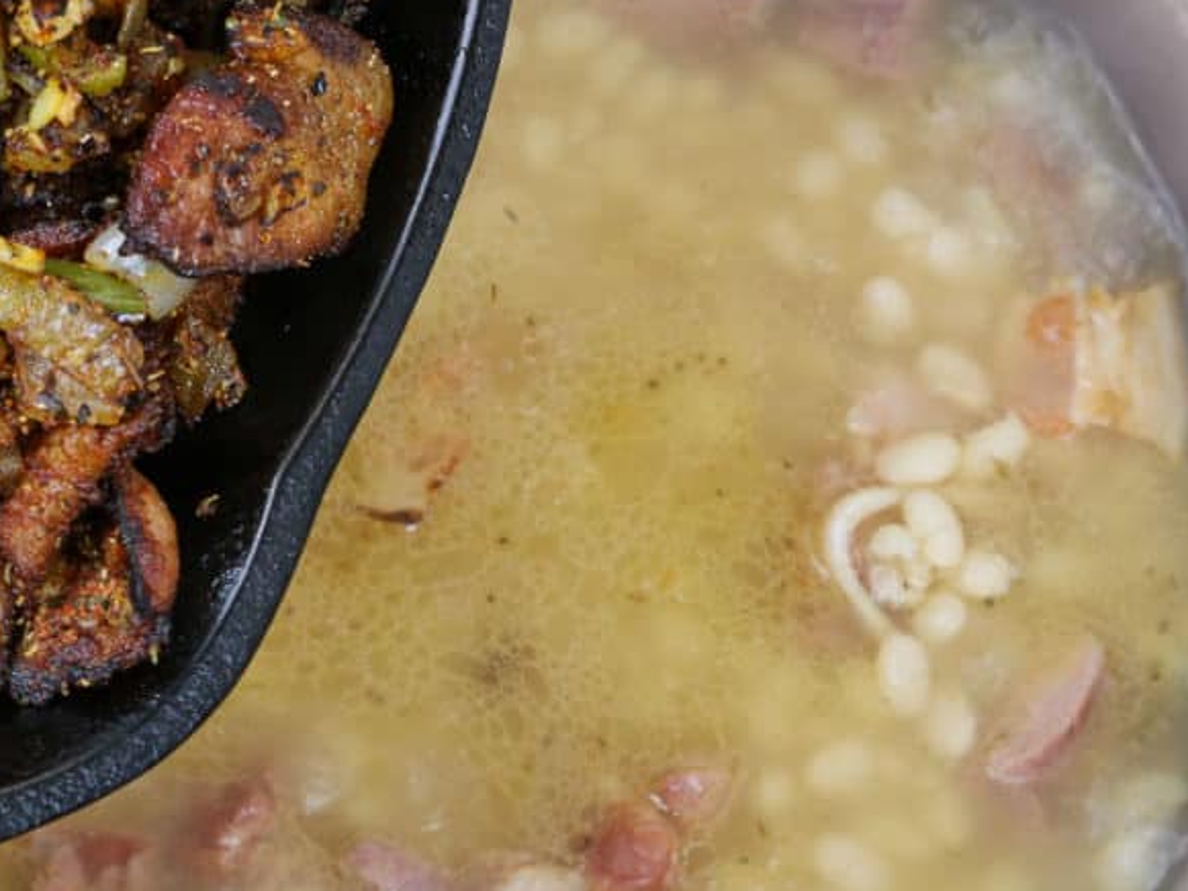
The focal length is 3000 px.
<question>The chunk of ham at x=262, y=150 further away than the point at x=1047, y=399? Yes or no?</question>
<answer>No</answer>
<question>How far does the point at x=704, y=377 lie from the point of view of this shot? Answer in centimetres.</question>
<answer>51.6</answer>
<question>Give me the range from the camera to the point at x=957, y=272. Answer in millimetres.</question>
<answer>530</answer>
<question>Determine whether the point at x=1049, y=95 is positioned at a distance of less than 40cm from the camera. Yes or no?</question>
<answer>No</answer>
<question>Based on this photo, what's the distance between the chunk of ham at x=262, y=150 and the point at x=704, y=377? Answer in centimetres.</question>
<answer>14.0</answer>
